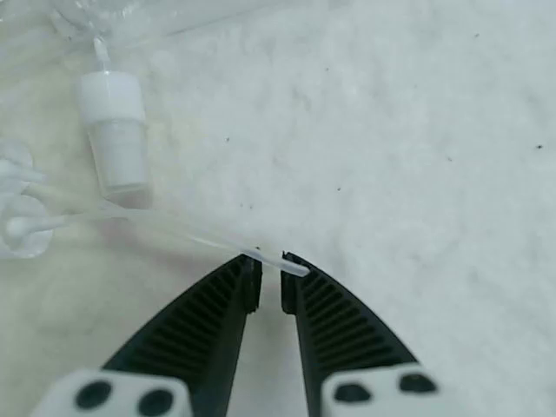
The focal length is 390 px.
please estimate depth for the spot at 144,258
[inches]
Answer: 7.0 inches
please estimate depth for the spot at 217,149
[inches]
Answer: 7.1 inches
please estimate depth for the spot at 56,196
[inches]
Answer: 7.1 inches
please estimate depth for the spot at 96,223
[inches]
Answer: 7.1 inches
